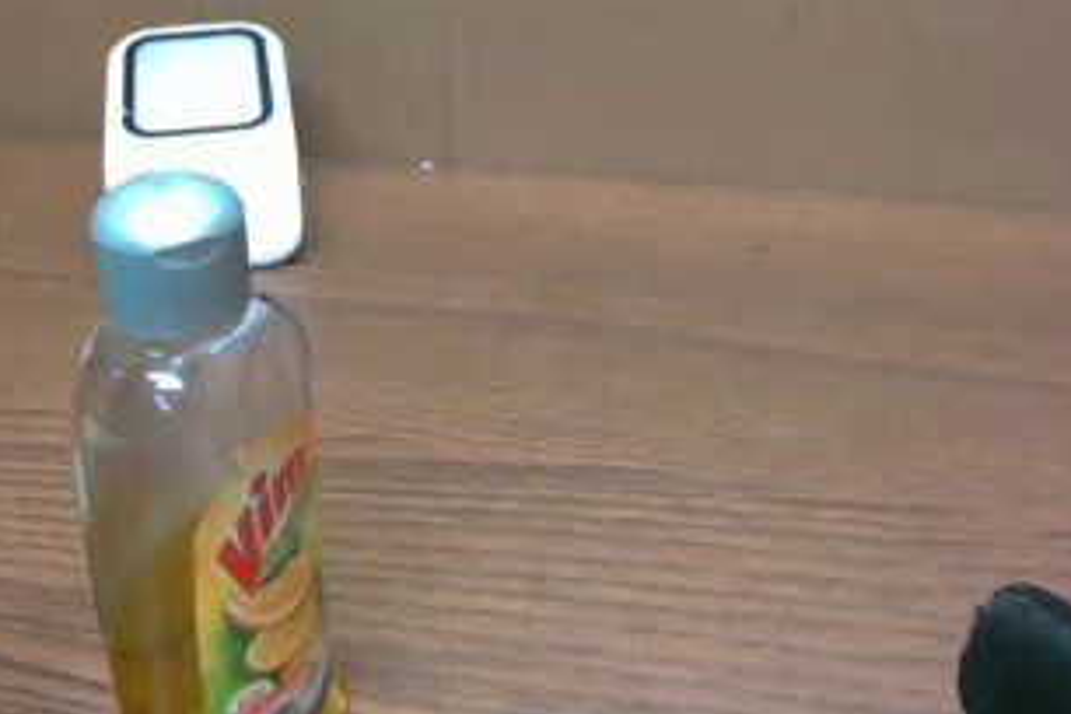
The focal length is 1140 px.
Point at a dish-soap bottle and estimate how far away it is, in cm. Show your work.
Location: (197, 442)
Opposite edges: (84, 521), (318, 496)
Span in pixels = sqrt((318 - 84)^2 + (521 - 496)^2) = 235 px
True span: about 5.1 cm
Distance from the camera = focal length * true span / span in pixels = 1140 * 5.1 / 235 = 24.7 cm
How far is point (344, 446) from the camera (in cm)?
42.2
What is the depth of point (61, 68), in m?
0.702
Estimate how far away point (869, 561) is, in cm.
35.8
